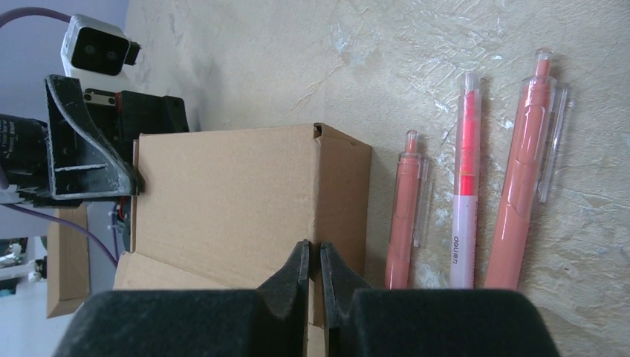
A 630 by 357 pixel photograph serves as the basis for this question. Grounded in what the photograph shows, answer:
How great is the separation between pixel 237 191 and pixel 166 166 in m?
0.08

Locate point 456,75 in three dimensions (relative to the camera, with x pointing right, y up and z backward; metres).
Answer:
(0.064, 0.050, -0.151)

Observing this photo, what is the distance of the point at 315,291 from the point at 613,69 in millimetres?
136

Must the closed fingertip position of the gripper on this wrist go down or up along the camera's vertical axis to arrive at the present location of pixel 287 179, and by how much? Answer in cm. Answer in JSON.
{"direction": "up", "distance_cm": 2.8}

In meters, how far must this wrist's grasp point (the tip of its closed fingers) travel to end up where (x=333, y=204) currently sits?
0.02

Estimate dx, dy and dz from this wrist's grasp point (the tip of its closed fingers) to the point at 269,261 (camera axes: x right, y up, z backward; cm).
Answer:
(-2.5, -1.4, -1.7)

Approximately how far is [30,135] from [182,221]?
0.22 metres

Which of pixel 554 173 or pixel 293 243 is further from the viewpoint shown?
pixel 293 243

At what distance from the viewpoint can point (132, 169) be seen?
24.3cm

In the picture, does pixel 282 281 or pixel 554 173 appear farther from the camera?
pixel 554 173

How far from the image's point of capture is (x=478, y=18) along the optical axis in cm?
14.3

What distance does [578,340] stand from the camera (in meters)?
0.12

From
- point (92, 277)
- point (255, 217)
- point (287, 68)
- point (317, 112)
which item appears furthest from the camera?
point (92, 277)

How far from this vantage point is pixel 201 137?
7.94 inches

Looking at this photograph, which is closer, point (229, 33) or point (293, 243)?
point (293, 243)

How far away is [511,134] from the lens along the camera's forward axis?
133mm

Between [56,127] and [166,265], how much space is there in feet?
0.49

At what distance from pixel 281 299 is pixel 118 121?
1.003 feet

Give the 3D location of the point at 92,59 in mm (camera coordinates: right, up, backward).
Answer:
(-212, 115, -296)

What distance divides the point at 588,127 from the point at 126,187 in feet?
0.87

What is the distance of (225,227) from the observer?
7.31 inches

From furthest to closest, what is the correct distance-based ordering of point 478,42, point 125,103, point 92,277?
1. point 92,277
2. point 125,103
3. point 478,42

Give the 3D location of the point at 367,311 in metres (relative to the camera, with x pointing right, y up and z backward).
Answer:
(0.005, -0.015, -0.038)

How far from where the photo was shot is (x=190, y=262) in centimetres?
20.6

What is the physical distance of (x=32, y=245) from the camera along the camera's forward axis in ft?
4.80

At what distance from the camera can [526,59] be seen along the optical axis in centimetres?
12.9

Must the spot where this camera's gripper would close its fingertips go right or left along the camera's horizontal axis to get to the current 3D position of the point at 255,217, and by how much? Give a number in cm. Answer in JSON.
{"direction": "left", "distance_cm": 3.3}
